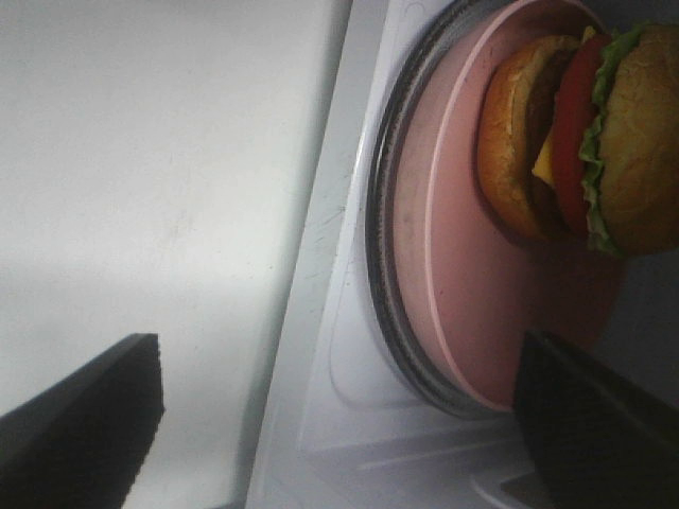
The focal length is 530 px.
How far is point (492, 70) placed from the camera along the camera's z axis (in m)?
0.260

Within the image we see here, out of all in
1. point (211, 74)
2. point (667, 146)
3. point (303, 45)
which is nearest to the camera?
point (667, 146)

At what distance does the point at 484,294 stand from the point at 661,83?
127mm

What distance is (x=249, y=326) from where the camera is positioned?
264mm

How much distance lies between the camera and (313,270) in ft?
0.782

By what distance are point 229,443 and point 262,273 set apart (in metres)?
0.086

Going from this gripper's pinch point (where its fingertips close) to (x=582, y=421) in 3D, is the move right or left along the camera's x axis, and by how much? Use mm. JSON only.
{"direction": "right", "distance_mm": 43}

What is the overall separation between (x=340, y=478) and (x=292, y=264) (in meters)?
0.105

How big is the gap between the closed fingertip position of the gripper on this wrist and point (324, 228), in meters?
0.122

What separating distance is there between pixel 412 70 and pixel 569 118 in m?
0.068

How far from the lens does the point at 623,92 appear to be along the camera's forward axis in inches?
8.46

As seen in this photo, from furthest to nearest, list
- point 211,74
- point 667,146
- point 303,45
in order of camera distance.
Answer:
point 303,45 > point 211,74 > point 667,146

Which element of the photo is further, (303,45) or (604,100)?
(303,45)

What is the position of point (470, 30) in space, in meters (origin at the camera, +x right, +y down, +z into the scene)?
(0.059, -0.092, 0.239)

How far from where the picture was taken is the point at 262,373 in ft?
0.894

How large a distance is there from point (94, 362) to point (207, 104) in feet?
0.522

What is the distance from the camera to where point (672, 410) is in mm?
85

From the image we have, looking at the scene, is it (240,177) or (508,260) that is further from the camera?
(508,260)

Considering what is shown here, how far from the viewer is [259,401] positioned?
27.2 cm

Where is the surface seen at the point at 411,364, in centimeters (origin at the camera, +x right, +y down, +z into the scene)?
(3.5, 6.3, 25.8)

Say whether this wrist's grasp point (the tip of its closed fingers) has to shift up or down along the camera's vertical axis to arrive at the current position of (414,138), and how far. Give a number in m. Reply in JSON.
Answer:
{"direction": "up", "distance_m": 0.070}

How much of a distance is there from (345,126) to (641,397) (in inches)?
6.88

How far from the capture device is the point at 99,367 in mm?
98

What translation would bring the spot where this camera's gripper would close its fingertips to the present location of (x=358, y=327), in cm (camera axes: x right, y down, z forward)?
(0.8, 1.2, 12.6)

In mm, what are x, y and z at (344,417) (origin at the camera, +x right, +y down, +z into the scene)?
(2, 85, 246)

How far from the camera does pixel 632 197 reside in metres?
0.219

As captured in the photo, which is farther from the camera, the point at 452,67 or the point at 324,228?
the point at 324,228
